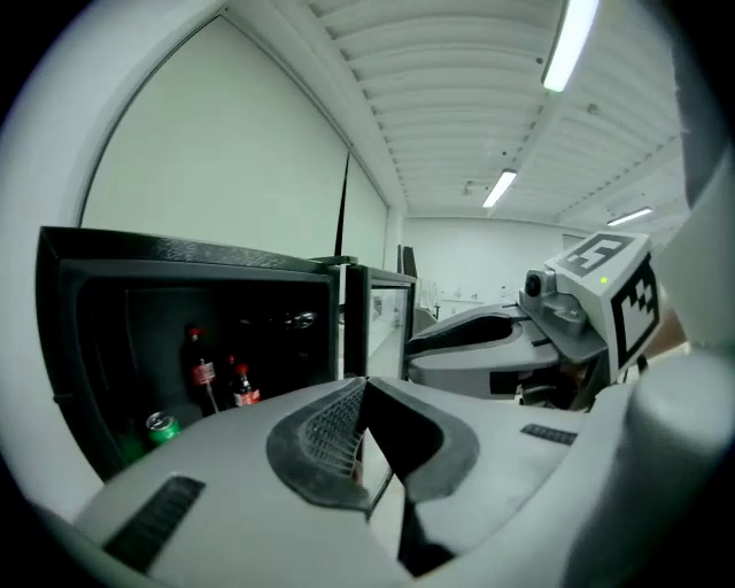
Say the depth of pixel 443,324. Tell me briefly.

The camera is separated from pixel 443,324 by 15.2 cm.

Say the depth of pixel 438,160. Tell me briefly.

The camera is separated from pixel 438,160 by 214.8 cm.

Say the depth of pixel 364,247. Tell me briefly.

The camera is separated from pixel 364,247 by 236.5 cm.

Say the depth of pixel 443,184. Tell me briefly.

The camera is separated from pixel 443,184 by 280.0 cm.

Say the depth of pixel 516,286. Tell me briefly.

The camera is separated from pixel 516,286 by 326.9 cm.

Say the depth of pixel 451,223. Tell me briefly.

The camera is separated from pixel 451,223 by 381.1 cm.

